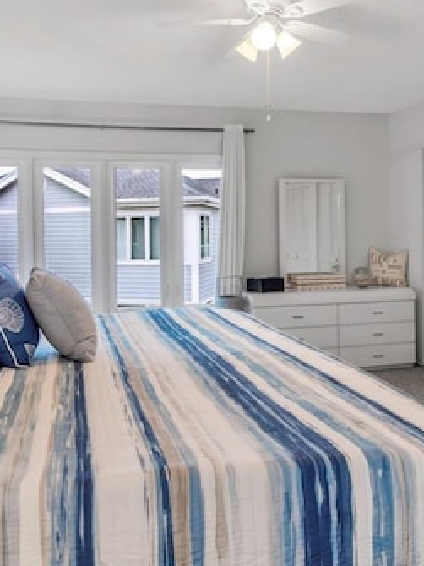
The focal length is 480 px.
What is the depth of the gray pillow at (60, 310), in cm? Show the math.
Opposite edges: (41, 268), (85, 363)
Physical size ≈ 40.3 cm
Apparent size = sqrt((85 - 41)^2 + (363 - 268)^2) = 105 px
Distance = focal length * physical size / apparent size = 480 * 40.3 / 105 = 184.2 cm
